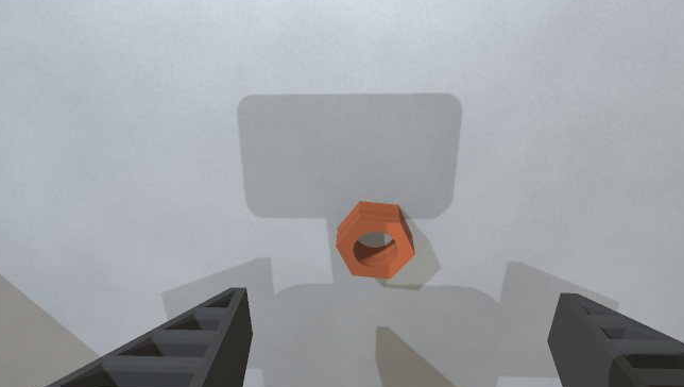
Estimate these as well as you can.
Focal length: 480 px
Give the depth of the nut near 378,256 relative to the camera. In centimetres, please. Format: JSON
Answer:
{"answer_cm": 14.3}
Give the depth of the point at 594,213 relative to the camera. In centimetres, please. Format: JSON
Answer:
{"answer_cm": 13.8}
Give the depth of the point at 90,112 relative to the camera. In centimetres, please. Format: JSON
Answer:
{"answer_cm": 13.0}
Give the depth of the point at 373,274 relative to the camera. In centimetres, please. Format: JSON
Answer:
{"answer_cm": 13.9}
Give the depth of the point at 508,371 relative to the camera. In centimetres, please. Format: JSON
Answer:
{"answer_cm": 17.0}
